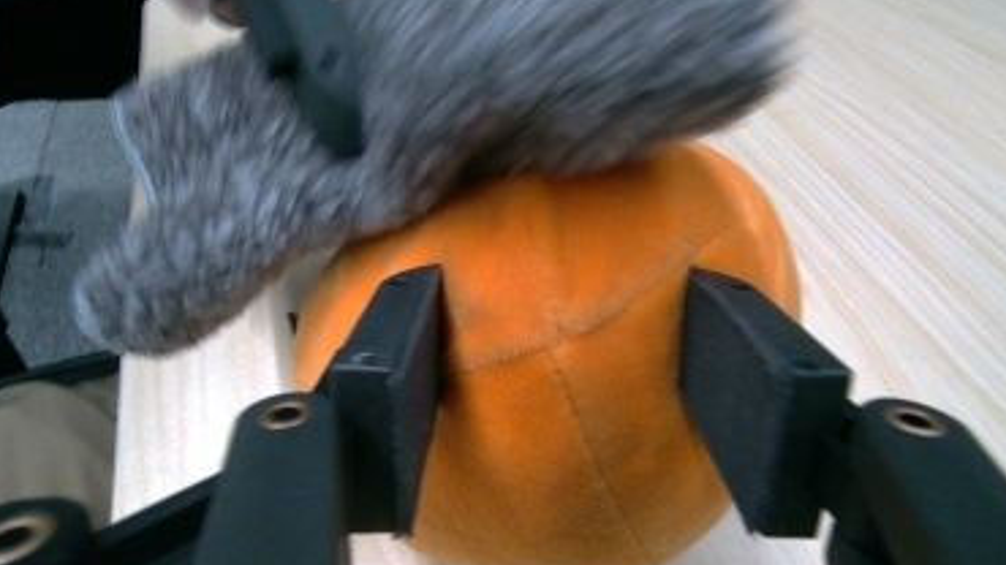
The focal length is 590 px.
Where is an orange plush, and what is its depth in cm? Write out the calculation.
Pixel: (572, 487)
Edge pixels: (483, 185), (663, 560)
Size in pixels = √((663 − 483)² + (560 − 185)²) = 416 px
Actual size ≈ 6.8 cm
Depth = focal length × actual size ÷ size in pixels = 590 × 6.8 ÷ 416 = 9.6 cm
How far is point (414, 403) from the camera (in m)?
0.074
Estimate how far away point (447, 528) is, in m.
0.095
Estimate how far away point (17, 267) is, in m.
1.113
